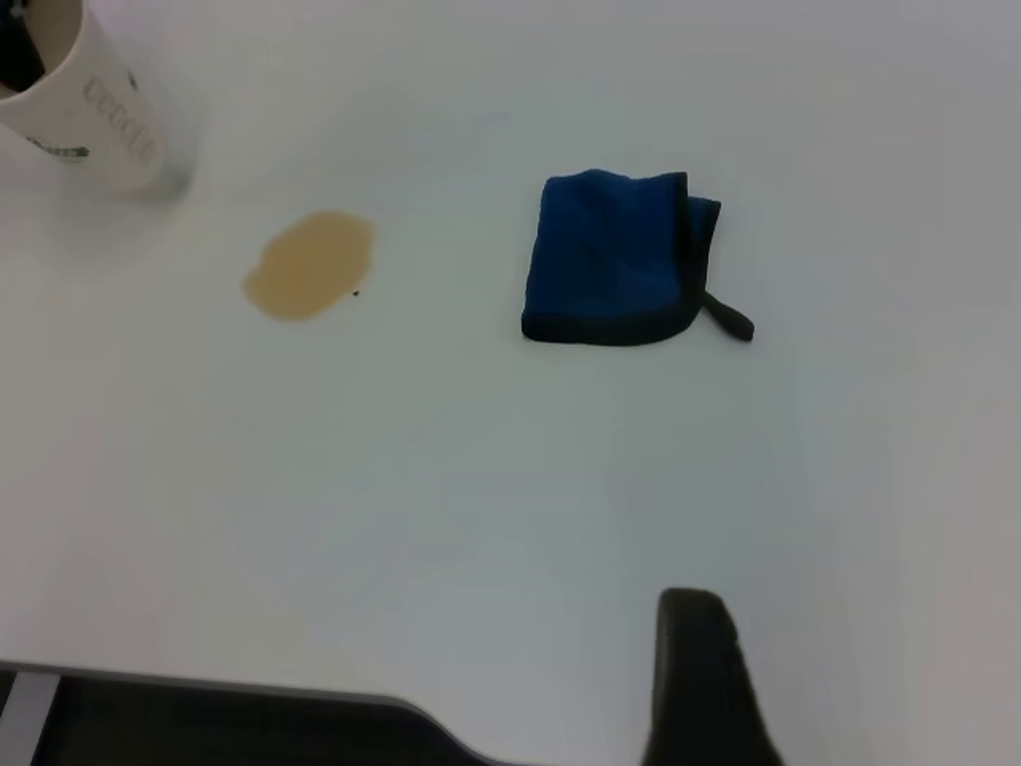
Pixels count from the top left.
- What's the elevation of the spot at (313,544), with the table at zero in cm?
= 0.0
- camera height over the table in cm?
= 46.9
